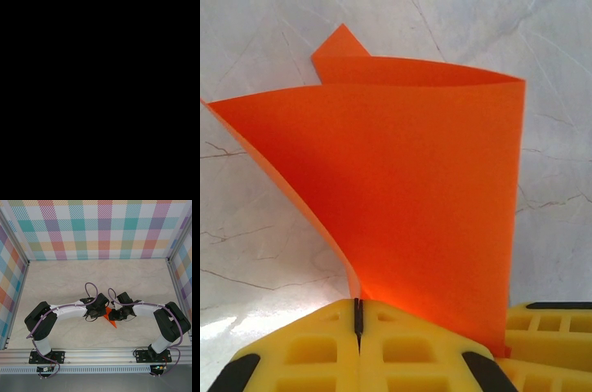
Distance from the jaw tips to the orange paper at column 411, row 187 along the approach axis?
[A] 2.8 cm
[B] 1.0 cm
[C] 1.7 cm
A

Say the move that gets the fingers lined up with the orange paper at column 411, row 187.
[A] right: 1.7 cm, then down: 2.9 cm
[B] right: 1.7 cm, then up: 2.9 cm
B

